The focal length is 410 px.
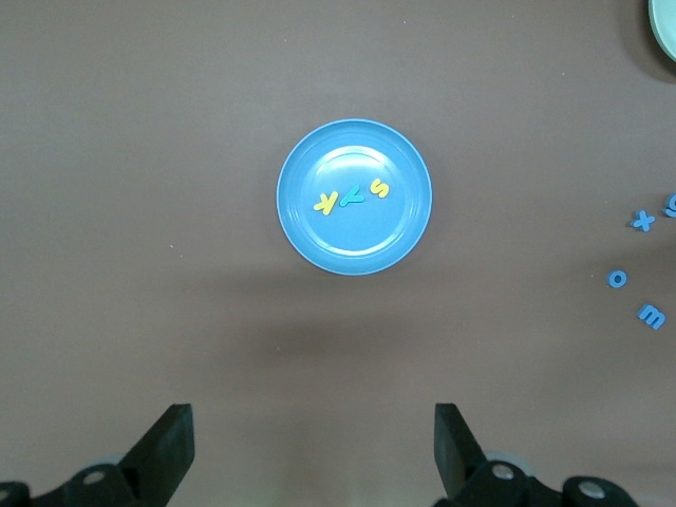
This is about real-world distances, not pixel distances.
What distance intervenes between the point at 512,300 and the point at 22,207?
674 mm

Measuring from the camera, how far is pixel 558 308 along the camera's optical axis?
582mm

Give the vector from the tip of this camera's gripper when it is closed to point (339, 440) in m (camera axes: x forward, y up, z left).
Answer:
(0.443, -0.210, -0.008)

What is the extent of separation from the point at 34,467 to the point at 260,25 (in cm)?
69.8

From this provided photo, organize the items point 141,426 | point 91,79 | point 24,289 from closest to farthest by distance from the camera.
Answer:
1. point 91,79
2. point 24,289
3. point 141,426

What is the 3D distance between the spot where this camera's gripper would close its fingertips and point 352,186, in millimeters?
401

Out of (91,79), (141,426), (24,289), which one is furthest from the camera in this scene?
(141,426)

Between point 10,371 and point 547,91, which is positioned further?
point 10,371

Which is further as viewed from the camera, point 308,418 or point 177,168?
point 308,418

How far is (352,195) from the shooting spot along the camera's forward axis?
1.752ft

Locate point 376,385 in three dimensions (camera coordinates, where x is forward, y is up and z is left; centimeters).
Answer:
(59.3, -18.4, -5.1)

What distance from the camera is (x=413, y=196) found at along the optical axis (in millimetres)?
533

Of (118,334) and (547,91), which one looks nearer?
(547,91)

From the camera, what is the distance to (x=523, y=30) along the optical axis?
513mm

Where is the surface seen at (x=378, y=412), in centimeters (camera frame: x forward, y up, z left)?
(60.1, -22.7, -5.5)

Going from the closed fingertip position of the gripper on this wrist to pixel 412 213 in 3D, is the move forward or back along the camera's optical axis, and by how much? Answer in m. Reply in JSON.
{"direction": "forward", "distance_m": 0.372}

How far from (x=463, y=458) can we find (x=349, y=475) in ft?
1.883

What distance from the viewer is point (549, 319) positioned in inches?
23.02

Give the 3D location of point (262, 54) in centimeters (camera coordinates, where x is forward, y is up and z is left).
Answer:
(50.8, 25.4, 9.8)

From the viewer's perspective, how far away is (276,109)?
52.0cm

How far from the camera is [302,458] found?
61.1 centimetres

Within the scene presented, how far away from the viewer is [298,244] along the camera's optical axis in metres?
0.531

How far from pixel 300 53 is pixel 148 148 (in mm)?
229

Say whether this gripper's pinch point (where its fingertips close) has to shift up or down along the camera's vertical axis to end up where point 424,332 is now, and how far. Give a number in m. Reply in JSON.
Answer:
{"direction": "down", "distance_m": 0.043}

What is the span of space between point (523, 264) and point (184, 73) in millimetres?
514

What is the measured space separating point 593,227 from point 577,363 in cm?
20.1

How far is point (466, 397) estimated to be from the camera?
60.2 cm
